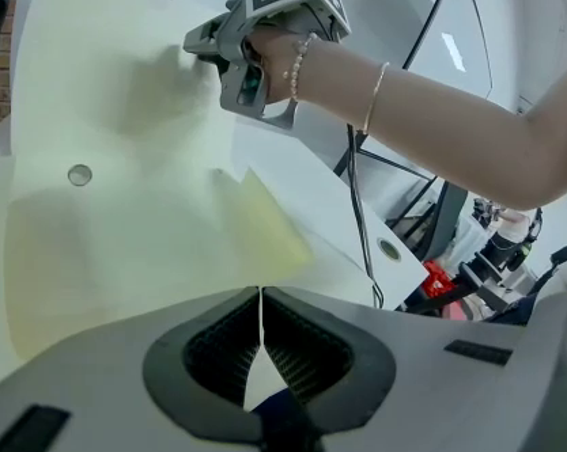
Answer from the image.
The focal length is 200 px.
Q: How much distance separates the camera from the spot at [385, 259]? (Unit: cm)
A: 37.5 cm
Q: Is the distance from the camera to the spot at [302, 111] greater than the distance to the spot at [118, 297]?
A: yep
Q: Which is more close to camera, the spot at [200, 266] or the spot at [307, 170]?
A: the spot at [200, 266]
Q: How far does the camera sit from the spot at [332, 110]? (Unit: cm)
A: 15.8 cm
Q: At what distance from the camera does the spot at [283, 73] appear? (Unit: cm)
A: 15.2 cm
Q: Can you measure the spot at [385, 259] to the spot at [332, 110]? (Unit: cm)
A: 30.8 cm
